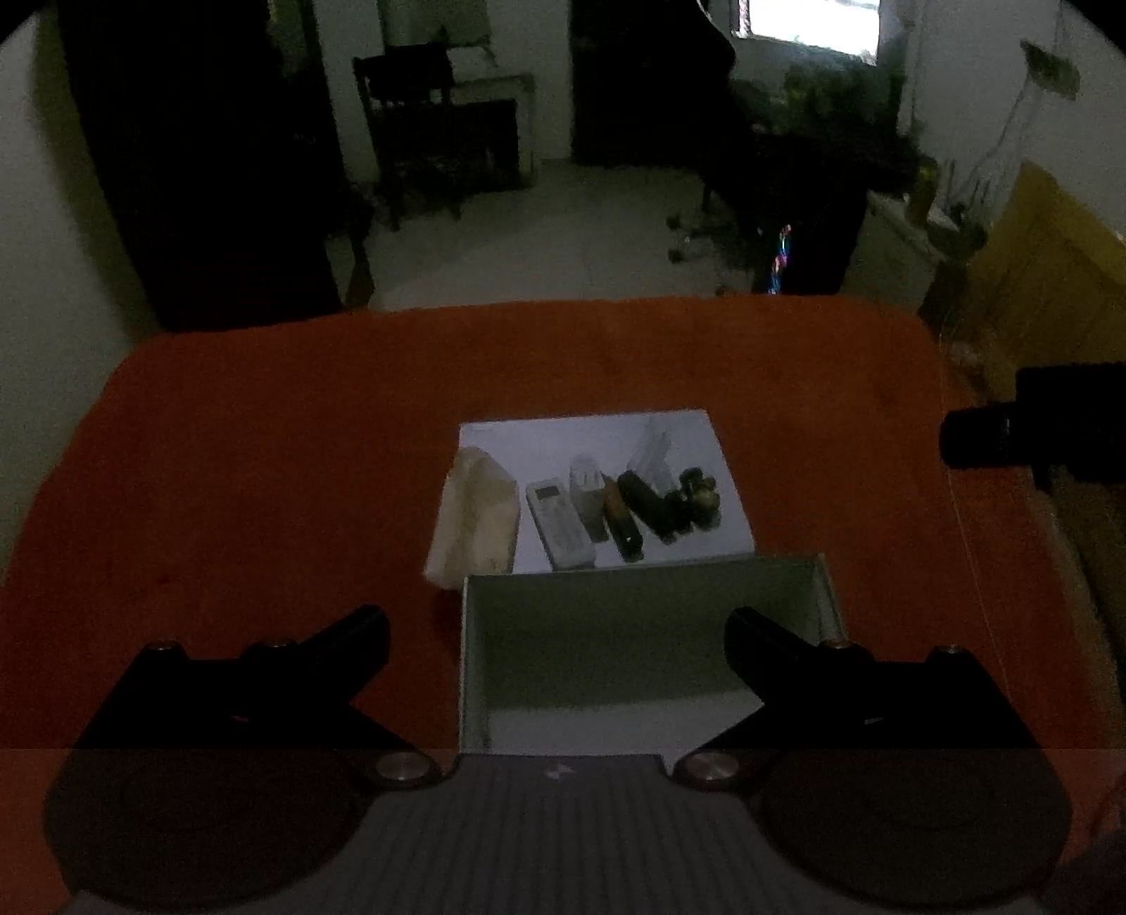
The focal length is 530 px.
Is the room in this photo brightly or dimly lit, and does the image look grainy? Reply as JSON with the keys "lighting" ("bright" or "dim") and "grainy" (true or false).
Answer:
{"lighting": "dim", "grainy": true}
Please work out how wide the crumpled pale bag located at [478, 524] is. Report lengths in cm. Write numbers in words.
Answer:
nine centimetres
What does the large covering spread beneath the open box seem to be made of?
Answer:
Fabric
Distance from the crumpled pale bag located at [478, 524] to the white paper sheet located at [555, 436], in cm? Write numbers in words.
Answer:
nineteen centimetres
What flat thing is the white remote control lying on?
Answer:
A white sheet or panel
